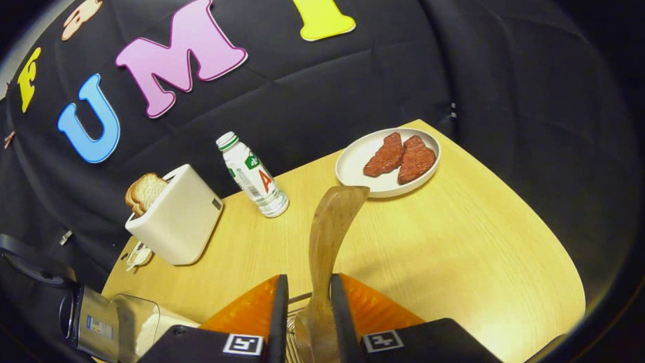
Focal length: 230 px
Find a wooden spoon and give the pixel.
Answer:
x=326, y=249
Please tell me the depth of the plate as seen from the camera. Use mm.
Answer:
From the lens, the plate is about 425 millimetres away.
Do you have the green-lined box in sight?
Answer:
No.
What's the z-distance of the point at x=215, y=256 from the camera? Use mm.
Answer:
The camera's distance to the point at x=215, y=256 comes out to 403 millimetres.
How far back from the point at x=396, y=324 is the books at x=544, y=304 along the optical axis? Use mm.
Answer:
I can't see the books here.
